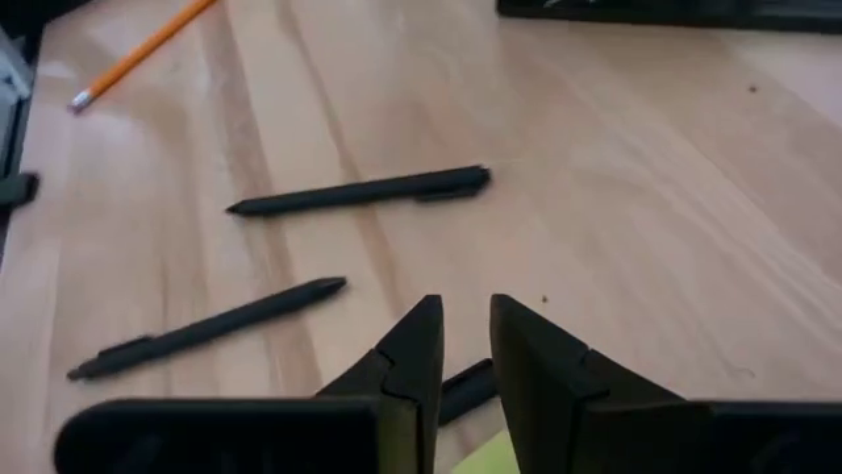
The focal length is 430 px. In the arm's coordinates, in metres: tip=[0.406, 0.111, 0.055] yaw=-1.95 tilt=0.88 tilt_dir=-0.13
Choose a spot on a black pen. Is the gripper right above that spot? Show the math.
Black pen: pixel (463, 390)
Going straight down, the gripper lands at: (499, 362)
Error right in the picture: about -0.013 m
Error up in the picture: about -0.010 m
Picture right, in the arm's axes = (cos(yaw), sin(yaw)) = (cos(-1.95), sin(-1.95)) = (-0.370, -0.929)
Picture up, in the arm's axes = (-sin(yaw), cos(yaw)) = (0.929, -0.370)
Move = error right * picture right + error up * picture up = -0.013 * (-0.370, -0.929) + (-0.010) * (0.929, -0.370) = (-0.004, 0.016) m
Target = tip + move = (0.406, 0.111) + (-0.004, 0.016) = (0.402, 0.127) m
Length of the move = sqrt((-0.004)^2 + 0.016^2) = 0.016 m
Lined up (within 0.02 m)? 0.016 < 0.02, so yes
